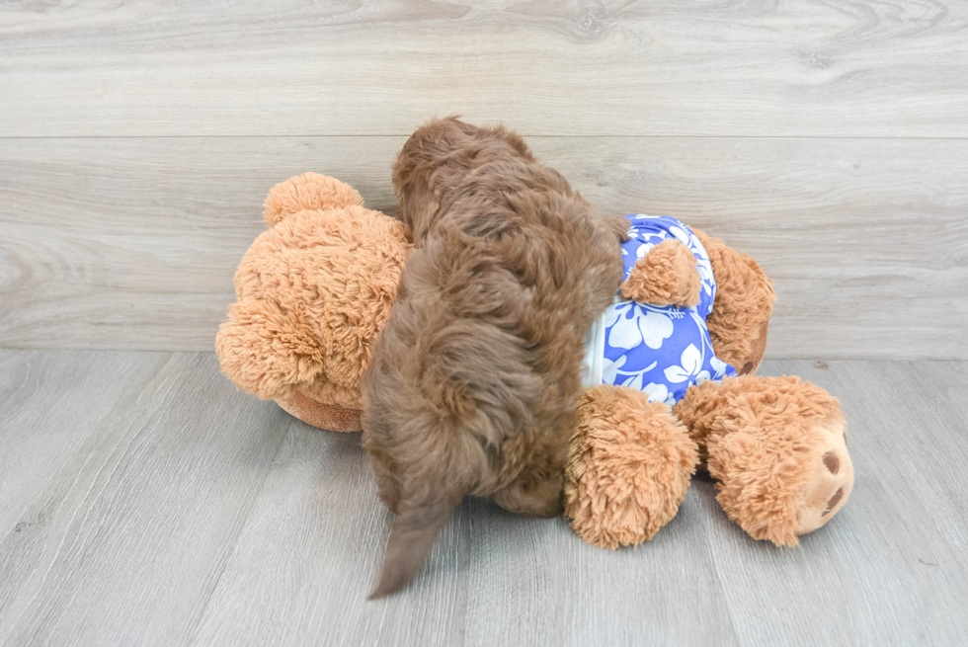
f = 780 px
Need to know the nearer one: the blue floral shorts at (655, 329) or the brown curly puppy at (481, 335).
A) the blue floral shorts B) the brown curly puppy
B)
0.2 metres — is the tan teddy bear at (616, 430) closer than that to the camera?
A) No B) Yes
A)
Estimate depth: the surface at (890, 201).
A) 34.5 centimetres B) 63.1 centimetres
B)
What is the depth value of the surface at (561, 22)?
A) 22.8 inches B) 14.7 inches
A)
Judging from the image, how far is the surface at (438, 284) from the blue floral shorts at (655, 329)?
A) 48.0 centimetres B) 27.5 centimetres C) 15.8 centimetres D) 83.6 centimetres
C)
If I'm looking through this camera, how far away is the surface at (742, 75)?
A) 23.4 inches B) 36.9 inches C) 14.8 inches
A)
